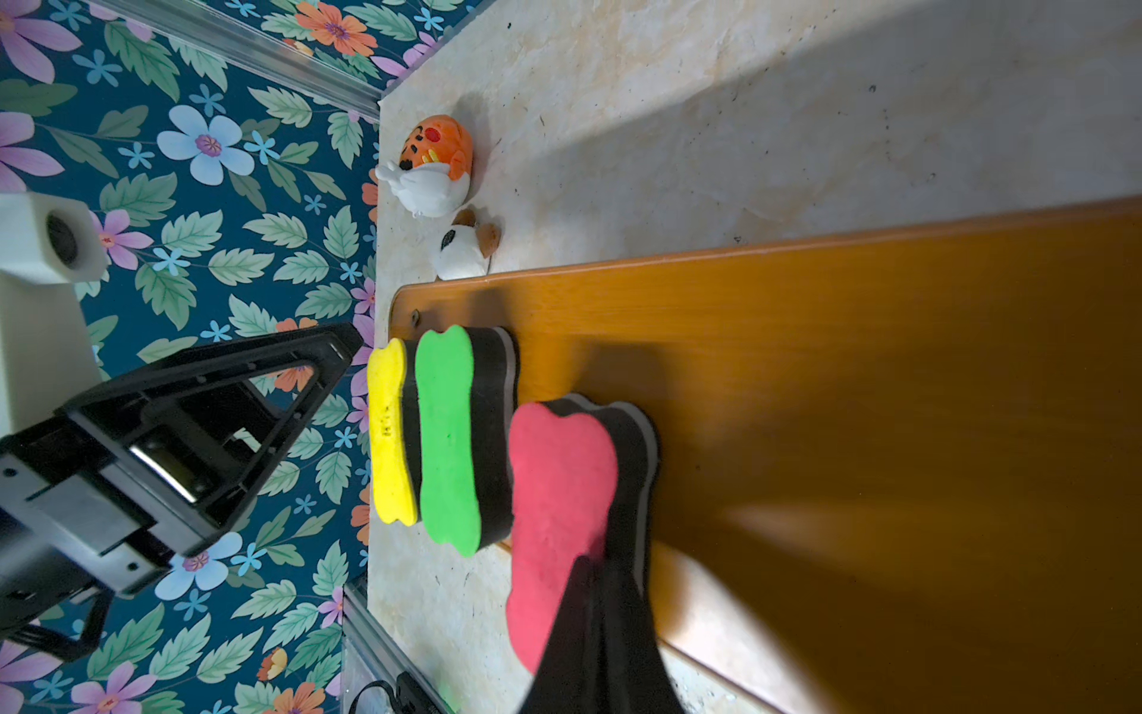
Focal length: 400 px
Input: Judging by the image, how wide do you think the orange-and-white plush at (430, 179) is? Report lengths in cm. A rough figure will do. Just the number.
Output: 9
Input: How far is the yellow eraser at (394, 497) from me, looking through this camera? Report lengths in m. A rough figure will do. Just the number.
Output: 0.16
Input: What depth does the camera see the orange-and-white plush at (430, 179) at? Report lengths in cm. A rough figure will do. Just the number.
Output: 38
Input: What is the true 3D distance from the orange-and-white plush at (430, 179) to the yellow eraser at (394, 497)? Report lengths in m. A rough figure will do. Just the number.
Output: 0.31
